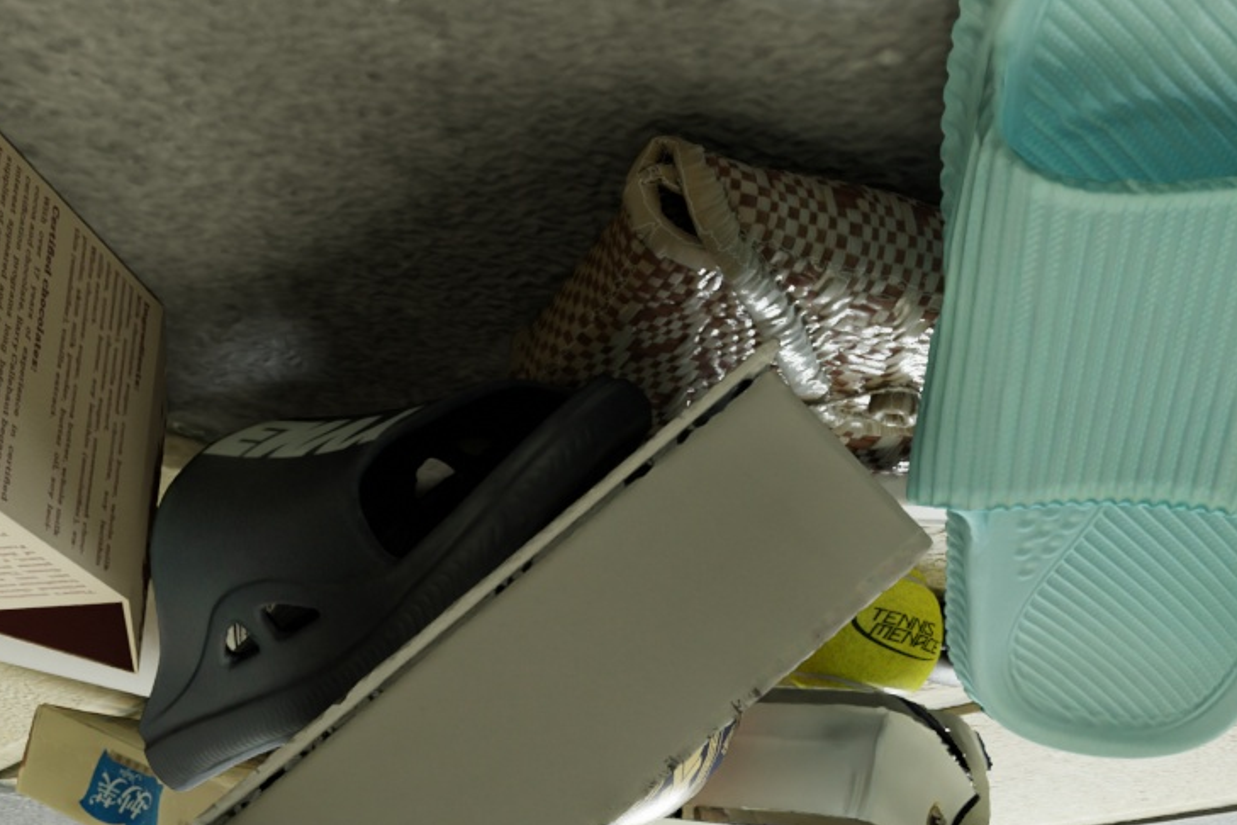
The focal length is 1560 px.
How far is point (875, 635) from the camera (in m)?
0.602
